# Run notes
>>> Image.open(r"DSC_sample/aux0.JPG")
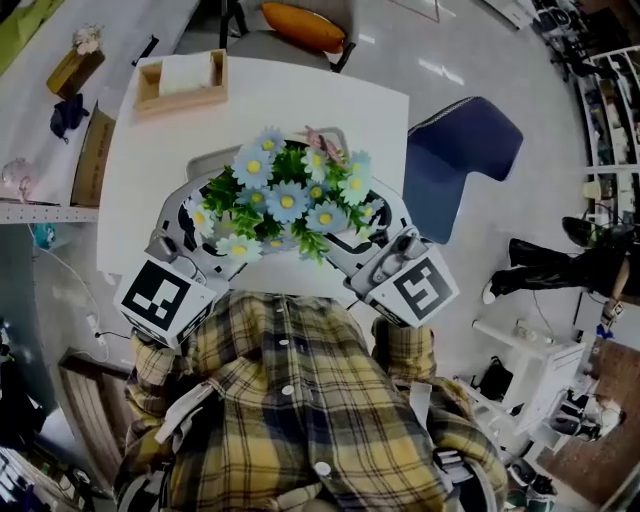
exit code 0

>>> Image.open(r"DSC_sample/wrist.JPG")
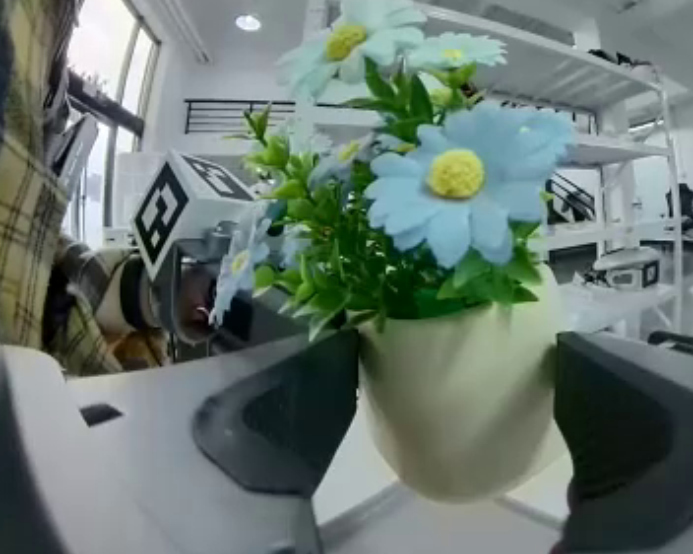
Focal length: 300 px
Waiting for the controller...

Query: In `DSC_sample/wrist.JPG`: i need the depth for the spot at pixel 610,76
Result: ~82.0 cm.
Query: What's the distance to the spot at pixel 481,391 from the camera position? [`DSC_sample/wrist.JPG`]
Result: ~8.1 cm.
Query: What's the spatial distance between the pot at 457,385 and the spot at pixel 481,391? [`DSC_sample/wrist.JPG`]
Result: ~0.7 cm.
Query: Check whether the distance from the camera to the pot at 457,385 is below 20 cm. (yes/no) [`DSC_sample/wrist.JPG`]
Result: Yes.
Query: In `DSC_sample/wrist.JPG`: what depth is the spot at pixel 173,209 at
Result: ~18.0 cm.
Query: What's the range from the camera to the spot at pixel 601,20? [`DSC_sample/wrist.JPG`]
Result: ~81.8 cm.
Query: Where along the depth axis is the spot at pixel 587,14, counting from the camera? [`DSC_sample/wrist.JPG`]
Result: ~80.7 cm.
